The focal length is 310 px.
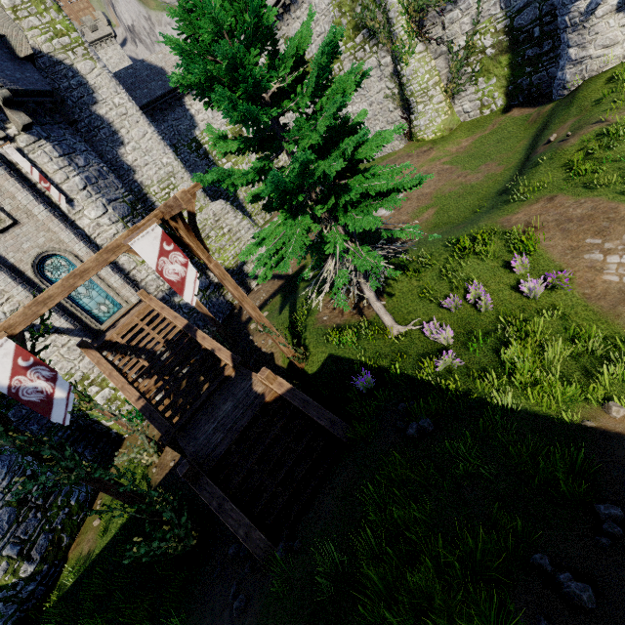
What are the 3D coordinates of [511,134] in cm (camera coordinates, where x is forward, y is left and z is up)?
(1827, -1162, 1042)

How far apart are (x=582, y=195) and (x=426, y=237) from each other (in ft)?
18.3

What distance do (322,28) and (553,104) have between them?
1771 centimetres

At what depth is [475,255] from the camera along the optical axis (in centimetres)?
1080

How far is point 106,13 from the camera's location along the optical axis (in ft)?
243

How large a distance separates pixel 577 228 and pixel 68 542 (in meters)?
21.8

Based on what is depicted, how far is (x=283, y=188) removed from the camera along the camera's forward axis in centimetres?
728

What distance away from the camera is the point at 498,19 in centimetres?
1778

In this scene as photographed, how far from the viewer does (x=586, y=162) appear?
11211 mm

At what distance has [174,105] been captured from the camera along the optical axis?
88.4 feet

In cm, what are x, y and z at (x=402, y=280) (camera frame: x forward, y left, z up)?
(1240, -358, 126)

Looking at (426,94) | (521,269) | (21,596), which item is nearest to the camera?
(521,269)

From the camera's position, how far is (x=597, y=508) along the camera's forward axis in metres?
4.57

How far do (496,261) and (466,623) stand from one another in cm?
939

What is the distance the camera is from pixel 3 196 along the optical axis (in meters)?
12.9

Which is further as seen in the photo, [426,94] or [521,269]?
[426,94]

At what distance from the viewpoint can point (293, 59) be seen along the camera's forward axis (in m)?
7.04

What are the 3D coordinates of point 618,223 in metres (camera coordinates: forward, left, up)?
(8.74, -8.56, 2.50)

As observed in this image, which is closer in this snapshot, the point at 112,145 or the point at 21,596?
the point at 21,596

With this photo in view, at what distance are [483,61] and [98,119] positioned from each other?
23.2m

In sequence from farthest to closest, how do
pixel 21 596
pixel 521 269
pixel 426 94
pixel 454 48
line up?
pixel 426 94
pixel 454 48
pixel 21 596
pixel 521 269

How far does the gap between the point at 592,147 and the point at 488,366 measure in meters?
10.1

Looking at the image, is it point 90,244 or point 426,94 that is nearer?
point 90,244
